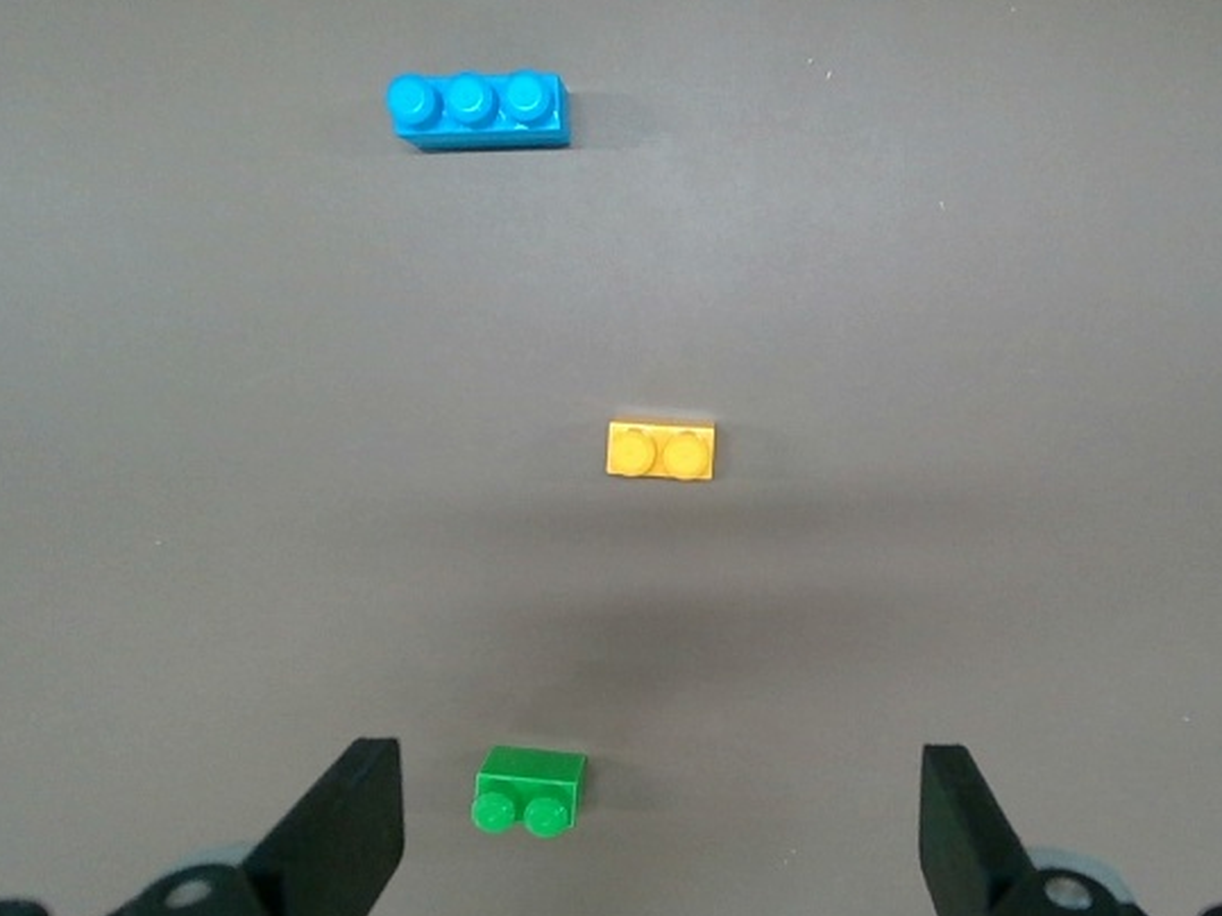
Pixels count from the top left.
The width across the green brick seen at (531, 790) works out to 7 centimeters.
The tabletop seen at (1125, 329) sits 55 centimeters from the camera.
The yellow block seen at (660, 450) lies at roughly 52 centimeters from the camera.
